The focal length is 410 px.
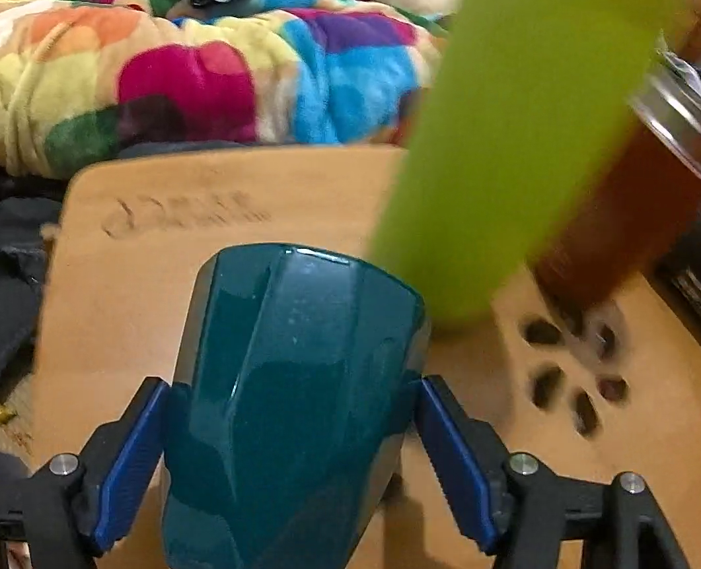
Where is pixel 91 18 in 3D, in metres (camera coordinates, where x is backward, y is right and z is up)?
(-0.282, -0.251, 0.273)

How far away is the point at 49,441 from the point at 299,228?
150 millimetres

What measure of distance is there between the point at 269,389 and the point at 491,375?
124 millimetres

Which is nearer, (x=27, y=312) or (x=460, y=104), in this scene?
(x=460, y=104)

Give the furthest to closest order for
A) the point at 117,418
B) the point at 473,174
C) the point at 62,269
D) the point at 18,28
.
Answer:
the point at 18,28
the point at 62,269
the point at 117,418
the point at 473,174

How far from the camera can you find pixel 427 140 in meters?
0.114

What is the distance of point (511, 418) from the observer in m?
0.164

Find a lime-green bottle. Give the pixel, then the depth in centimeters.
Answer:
(540, 116), 8.6 centimeters

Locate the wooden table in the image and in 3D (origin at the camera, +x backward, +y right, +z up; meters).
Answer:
(163, 261), at (-0.171, -0.085, 0.010)

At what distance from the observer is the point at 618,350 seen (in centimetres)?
19.7

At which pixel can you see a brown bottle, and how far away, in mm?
(619, 208), 149 mm

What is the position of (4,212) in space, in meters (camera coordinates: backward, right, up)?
(-0.296, -0.346, 0.074)

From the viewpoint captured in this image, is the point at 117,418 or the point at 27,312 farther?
the point at 27,312

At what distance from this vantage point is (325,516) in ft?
0.264

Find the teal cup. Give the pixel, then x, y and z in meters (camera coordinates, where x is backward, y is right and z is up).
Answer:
(289, 380), at (-0.083, -0.013, -0.020)

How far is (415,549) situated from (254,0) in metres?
0.606

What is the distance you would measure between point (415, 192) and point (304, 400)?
0.252 ft

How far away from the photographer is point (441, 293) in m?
0.152

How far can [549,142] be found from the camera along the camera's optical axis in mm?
92

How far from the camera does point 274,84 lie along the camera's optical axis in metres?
0.353

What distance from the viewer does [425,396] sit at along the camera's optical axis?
0.333 ft
